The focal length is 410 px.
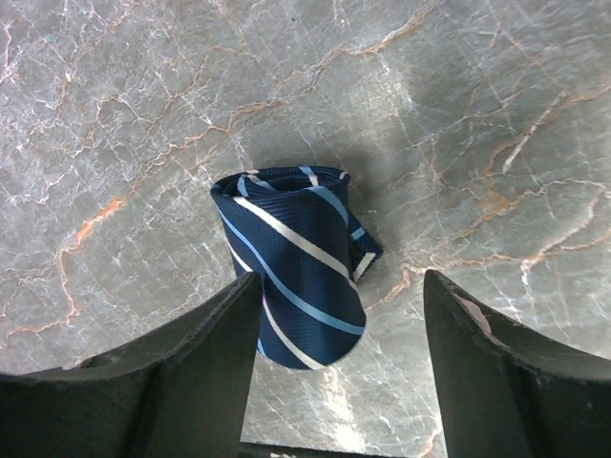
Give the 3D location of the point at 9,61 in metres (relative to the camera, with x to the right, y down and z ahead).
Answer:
(-0.150, -0.085, 0.224)

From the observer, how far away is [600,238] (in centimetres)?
13.7

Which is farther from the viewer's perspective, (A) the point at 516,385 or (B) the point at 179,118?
(B) the point at 179,118

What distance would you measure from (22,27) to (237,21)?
0.120 metres

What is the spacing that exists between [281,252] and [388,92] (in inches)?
2.79

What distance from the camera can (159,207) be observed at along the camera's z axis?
0.219 meters

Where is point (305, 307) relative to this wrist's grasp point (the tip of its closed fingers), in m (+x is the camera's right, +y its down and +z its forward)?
(-0.013, 0.008, -0.005)

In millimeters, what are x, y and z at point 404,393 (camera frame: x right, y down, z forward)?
(49, 81, 198)

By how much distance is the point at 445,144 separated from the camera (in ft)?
0.487

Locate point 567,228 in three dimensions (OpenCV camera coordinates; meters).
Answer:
(0.095, 0.000, 0.140)

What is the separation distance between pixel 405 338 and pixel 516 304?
52 millimetres

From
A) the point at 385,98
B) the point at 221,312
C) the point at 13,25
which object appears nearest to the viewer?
the point at 221,312

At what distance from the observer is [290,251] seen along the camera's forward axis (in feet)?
0.455

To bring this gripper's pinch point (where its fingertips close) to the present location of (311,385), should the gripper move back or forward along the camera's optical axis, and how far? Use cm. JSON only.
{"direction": "forward", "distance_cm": 7.4}

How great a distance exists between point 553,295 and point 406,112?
9.1cm

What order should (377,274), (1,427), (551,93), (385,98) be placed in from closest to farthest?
(1,427) < (551,93) < (385,98) < (377,274)

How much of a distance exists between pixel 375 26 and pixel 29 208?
232 millimetres

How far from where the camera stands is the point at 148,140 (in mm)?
206

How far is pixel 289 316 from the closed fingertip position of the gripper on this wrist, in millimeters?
22

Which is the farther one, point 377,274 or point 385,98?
point 377,274

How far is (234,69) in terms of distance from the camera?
0.173 metres

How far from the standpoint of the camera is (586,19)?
0.117 metres

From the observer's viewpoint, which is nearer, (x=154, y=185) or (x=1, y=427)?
(x=1, y=427)

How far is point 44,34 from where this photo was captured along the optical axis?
0.683 feet

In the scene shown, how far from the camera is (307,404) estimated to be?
0.752ft

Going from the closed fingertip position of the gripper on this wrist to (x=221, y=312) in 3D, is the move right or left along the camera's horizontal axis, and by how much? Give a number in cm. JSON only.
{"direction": "left", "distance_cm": 3.4}

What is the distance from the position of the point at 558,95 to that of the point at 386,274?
0.094 m
